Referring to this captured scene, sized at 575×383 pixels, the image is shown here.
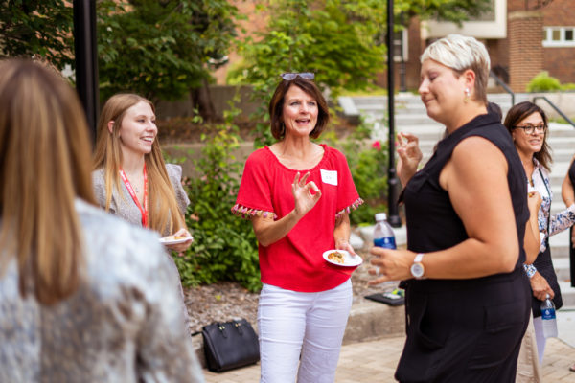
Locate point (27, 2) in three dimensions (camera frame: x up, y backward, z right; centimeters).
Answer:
(165, -569, -227)

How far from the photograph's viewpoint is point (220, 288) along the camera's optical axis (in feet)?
22.4

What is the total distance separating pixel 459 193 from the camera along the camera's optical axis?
7.23 feet

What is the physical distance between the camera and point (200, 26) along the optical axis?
32.2ft

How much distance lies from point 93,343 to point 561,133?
1217 cm

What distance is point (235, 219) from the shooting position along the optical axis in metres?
7.08

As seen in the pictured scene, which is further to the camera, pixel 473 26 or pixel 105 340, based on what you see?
pixel 473 26

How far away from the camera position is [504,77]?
24.7 metres

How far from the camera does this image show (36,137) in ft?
4.28

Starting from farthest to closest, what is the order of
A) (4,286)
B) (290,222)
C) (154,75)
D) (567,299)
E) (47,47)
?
(154,75) > (567,299) > (47,47) > (290,222) > (4,286)

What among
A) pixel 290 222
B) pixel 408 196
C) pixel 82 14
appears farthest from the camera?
pixel 82 14

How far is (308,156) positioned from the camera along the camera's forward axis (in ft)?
11.4

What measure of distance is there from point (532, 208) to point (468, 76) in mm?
1212

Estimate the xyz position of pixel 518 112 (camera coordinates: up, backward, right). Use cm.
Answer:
(52, -432, 153)

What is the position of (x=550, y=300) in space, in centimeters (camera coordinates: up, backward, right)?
(-74, -442, 178)

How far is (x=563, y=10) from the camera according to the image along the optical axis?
2620 centimetres

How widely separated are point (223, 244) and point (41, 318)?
553 cm

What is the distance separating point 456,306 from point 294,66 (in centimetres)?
616

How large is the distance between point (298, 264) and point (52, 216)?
2080mm

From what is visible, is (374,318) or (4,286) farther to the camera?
(374,318)

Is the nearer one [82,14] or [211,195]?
[82,14]

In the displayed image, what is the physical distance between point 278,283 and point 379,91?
49.6 feet

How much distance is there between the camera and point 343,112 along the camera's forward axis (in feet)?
46.2
